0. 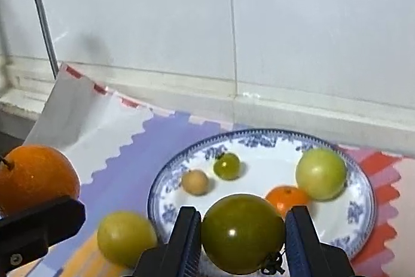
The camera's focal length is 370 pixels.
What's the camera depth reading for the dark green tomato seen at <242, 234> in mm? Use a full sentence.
The camera depth at the dark green tomato seen at <242, 234> is 110 mm.

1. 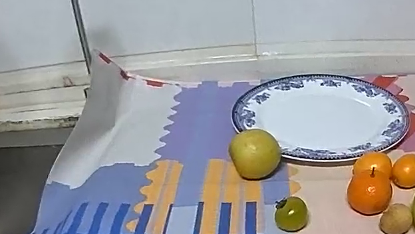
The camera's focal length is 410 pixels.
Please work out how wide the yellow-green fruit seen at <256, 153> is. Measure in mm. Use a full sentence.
Edge to edge, the yellow-green fruit seen at <256, 153> spans 48 mm.

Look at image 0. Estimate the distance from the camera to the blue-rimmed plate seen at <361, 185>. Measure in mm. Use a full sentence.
Measured from the camera, the blue-rimmed plate seen at <361, 185> is 351 mm away.

